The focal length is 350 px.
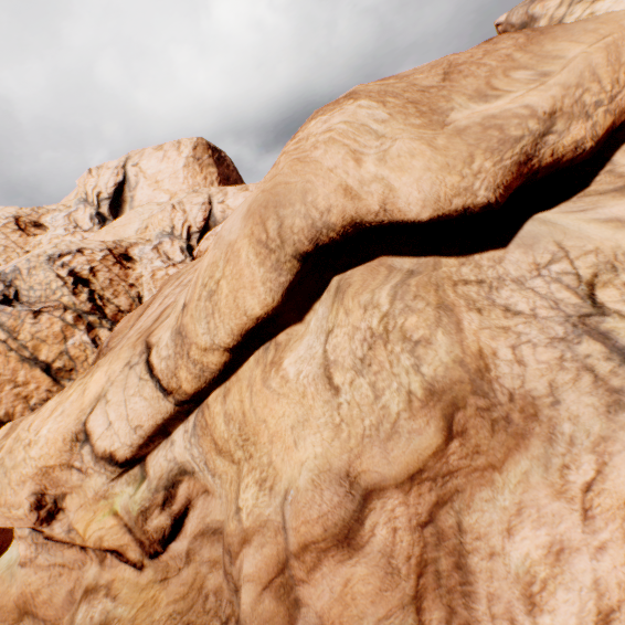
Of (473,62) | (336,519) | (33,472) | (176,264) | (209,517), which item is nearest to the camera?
(336,519)

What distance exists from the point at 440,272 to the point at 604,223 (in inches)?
109

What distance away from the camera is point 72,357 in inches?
1275

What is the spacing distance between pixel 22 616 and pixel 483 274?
46.0 ft

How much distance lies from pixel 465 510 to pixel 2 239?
86767 mm

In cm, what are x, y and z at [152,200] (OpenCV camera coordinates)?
(-3120, -2215, 6927)

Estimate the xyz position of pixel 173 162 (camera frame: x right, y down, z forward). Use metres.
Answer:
(-26.70, -29.07, 67.93)

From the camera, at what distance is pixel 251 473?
22.2ft

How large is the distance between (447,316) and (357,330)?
1.55 metres

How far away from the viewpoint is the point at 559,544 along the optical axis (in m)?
4.32

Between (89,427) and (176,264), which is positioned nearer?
(89,427)

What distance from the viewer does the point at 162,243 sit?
4213cm

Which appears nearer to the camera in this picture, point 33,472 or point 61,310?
point 33,472

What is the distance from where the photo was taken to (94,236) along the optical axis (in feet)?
155

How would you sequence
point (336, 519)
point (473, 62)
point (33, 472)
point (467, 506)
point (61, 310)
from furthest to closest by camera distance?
point (61, 310)
point (33, 472)
point (473, 62)
point (336, 519)
point (467, 506)

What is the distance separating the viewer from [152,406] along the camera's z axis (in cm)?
791

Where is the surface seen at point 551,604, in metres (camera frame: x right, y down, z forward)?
(2.82, 3.43, 4.22)

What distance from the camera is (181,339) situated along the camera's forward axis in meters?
7.49

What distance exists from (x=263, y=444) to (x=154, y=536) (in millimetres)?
3678

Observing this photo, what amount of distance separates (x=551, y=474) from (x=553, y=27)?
8.36 meters

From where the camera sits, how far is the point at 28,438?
28.1 feet

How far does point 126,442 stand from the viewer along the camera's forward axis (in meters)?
8.17

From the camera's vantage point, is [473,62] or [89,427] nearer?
[473,62]
